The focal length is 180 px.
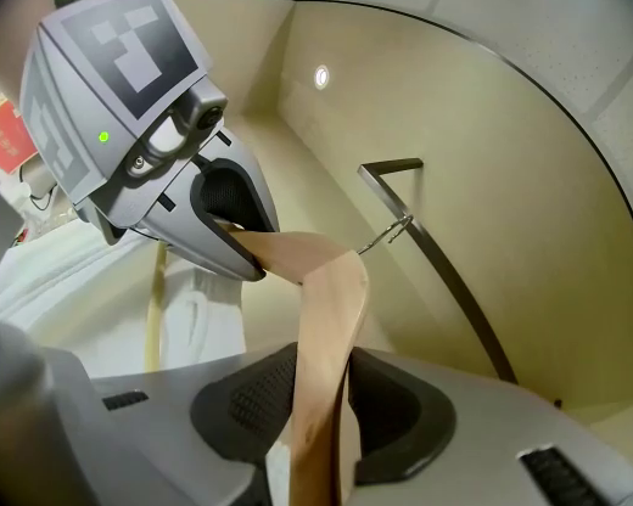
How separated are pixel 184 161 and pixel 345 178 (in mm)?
607

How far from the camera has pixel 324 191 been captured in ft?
2.064

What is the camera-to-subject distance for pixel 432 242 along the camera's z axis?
0.806 feet

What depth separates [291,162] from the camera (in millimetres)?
663

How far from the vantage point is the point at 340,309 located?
102 millimetres

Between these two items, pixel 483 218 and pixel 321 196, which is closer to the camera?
pixel 483 218

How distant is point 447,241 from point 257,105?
3.371 ft

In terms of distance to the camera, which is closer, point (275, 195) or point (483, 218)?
point (483, 218)

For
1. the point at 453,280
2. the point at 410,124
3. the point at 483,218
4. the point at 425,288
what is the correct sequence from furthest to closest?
the point at 425,288
the point at 410,124
the point at 483,218
the point at 453,280

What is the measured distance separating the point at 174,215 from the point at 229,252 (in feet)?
0.129

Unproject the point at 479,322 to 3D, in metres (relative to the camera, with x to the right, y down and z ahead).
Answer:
(0.242, 0.107, 0.210)

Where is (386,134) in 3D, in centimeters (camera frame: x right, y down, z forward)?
(18.3, -31.6, 41.8)

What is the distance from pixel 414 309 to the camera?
0.497m

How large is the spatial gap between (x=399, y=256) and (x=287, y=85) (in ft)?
2.900

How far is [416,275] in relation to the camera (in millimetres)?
512

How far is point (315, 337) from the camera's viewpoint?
0.098m

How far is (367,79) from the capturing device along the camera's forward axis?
380mm

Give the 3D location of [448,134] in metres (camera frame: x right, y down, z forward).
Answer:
(0.276, -0.251, 0.293)

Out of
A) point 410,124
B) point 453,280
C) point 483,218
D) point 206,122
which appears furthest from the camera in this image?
point 410,124

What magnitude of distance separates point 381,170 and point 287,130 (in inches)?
26.23

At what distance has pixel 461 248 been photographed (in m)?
0.366

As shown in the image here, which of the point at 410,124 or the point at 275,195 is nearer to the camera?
the point at 410,124

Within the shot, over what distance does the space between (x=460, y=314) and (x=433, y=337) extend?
0.359ft
